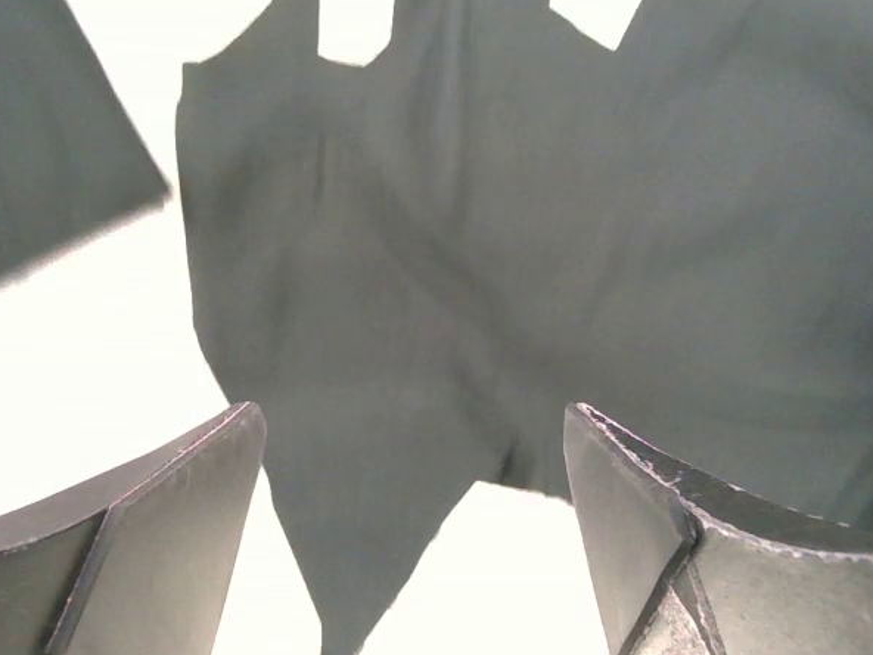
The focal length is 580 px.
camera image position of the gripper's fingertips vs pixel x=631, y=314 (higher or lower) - lower
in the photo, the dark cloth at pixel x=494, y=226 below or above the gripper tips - above
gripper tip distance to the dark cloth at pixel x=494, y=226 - 17.6 centimetres
